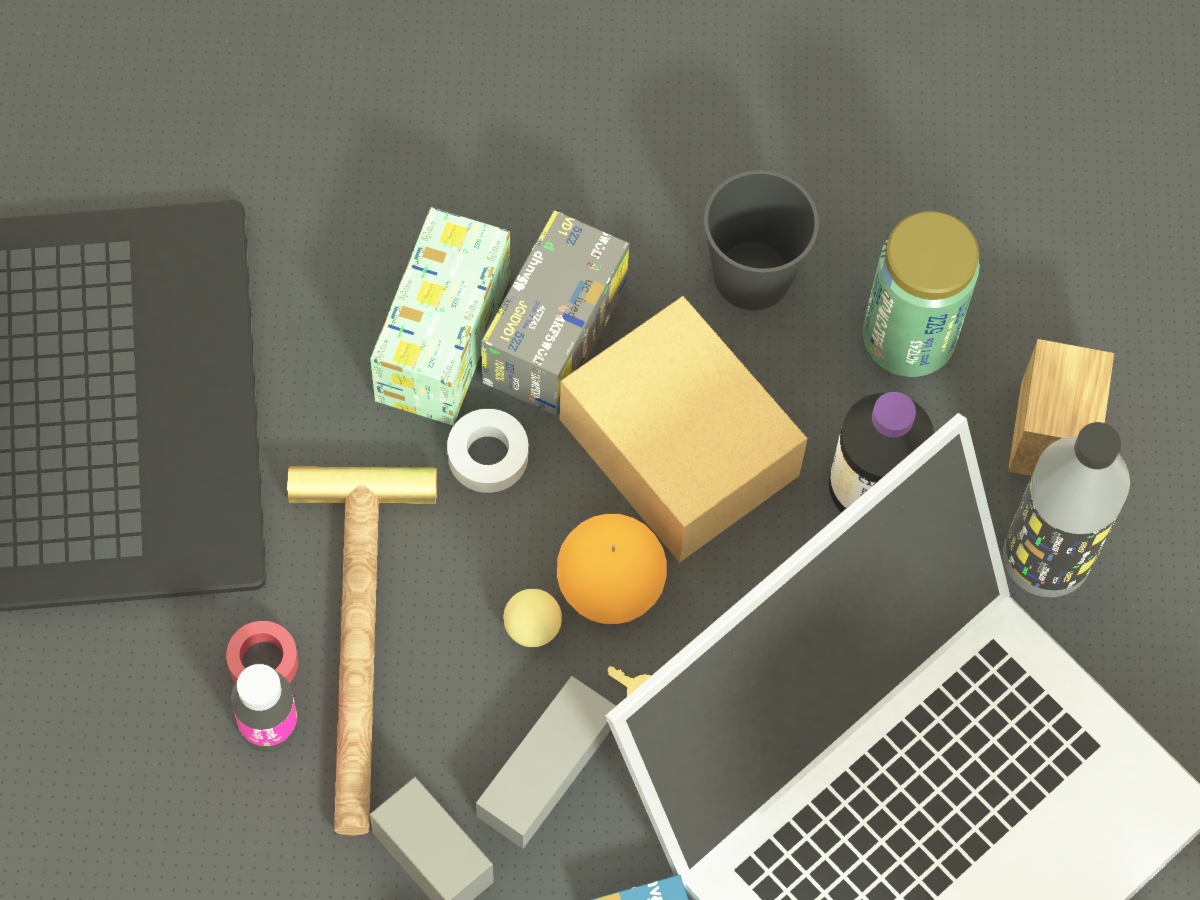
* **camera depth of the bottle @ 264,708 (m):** 2.06
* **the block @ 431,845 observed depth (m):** 2.05
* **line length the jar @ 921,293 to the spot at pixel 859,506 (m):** 0.21
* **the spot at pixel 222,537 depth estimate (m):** 2.18
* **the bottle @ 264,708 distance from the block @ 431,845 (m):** 0.15
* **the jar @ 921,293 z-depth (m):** 2.13
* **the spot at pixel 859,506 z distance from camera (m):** 2.00
